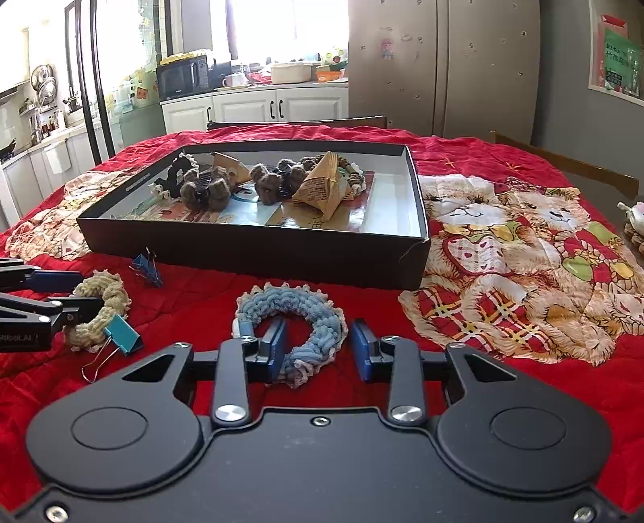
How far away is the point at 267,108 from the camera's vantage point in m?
1.662

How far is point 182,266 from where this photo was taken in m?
0.221

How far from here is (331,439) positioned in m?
0.049

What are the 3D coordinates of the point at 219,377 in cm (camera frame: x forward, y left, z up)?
(7.0, 2.6, -3.2)

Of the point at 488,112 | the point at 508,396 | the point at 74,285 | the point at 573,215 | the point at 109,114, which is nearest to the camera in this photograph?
the point at 508,396

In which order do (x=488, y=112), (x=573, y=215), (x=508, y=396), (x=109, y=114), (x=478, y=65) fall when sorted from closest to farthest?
(x=508, y=396) < (x=573, y=215) < (x=478, y=65) < (x=488, y=112) < (x=109, y=114)

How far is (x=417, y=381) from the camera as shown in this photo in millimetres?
68

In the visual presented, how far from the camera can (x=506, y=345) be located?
0.476 feet

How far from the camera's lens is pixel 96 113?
1328 mm

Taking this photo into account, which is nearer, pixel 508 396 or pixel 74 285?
pixel 508 396

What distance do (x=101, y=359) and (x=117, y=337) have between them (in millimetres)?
20

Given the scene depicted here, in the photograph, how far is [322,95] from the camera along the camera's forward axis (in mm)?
1561

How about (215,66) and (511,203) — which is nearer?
(511,203)

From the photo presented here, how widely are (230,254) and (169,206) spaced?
0.504 ft

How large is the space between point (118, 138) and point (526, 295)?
228.0 centimetres

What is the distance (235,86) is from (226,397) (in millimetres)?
2024

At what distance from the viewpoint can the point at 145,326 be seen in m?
0.172

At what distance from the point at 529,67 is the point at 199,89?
192.1 centimetres

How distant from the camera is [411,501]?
33mm

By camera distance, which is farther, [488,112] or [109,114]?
[109,114]

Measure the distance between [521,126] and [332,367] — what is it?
1.477m

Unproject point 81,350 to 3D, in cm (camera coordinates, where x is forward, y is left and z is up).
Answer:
(14.7, 16.2, -6.6)

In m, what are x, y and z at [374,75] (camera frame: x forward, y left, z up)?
(1.139, -0.238, 0.779)
